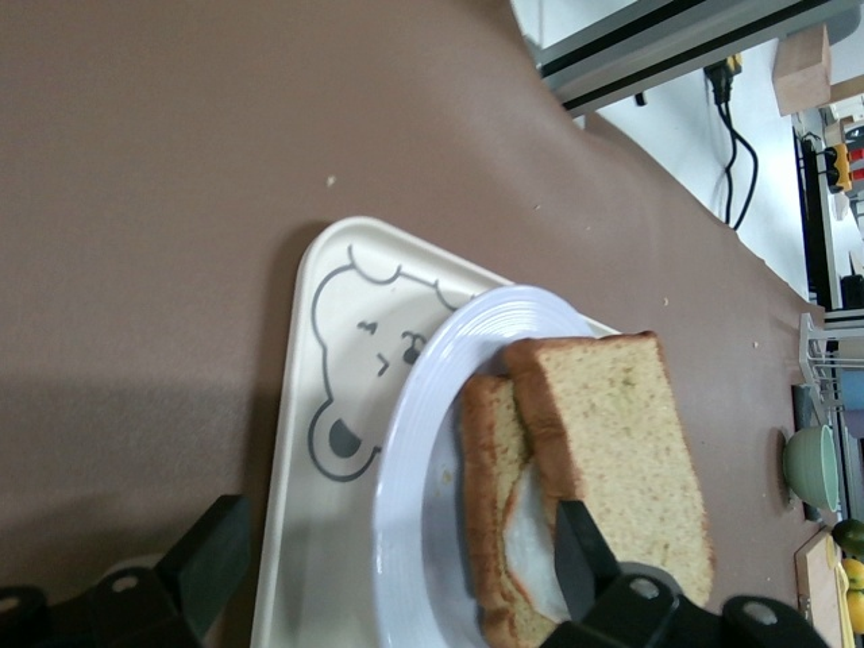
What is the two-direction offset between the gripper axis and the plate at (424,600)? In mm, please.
right 6 millimetres and down 47 millimetres
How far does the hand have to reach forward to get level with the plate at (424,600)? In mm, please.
36 millimetres
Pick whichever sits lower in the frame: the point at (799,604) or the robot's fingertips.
the point at (799,604)
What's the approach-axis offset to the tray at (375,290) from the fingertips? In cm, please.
8.5 centimetres
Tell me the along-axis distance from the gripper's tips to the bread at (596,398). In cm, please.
9.0 centimetres
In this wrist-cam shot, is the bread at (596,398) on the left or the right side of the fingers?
right
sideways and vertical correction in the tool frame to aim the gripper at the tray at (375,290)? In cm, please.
left 1.8 centimetres and up 7.3 centimetres
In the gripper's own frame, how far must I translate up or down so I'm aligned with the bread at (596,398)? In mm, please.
up 21 millimetres
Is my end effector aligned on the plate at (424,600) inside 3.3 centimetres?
nope
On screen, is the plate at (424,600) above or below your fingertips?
below
